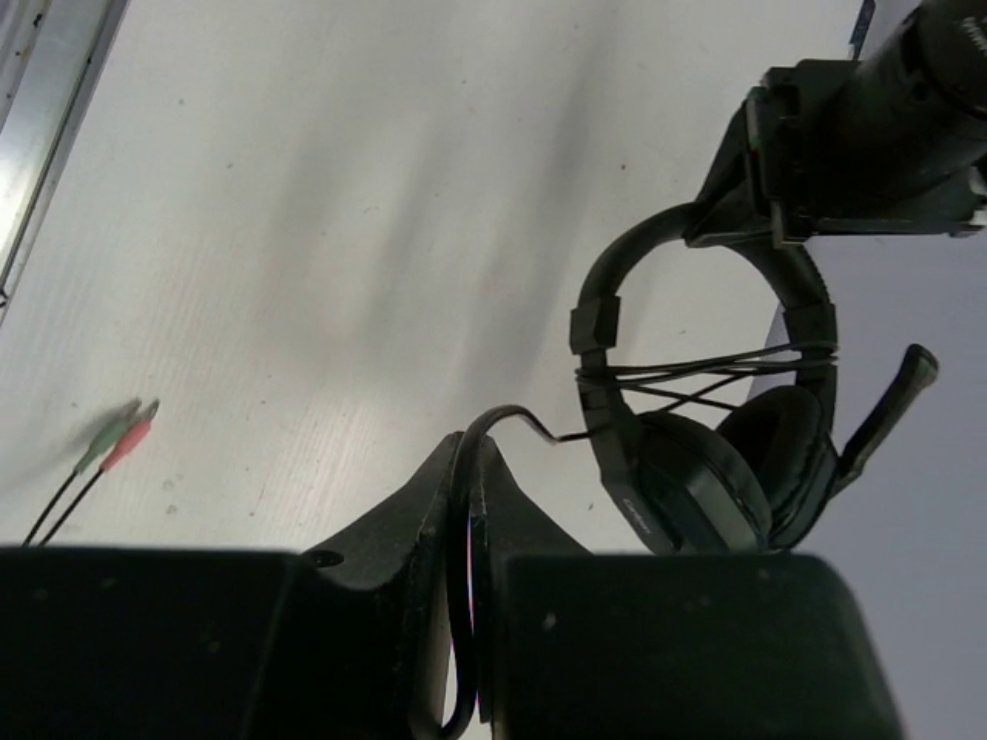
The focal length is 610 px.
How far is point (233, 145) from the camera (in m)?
0.342
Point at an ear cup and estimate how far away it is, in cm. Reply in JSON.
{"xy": [687, 447], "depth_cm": 28.2}
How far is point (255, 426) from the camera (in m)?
0.379
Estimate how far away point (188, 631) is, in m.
0.032
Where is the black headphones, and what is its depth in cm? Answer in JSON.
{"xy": [745, 486], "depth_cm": 27.9}
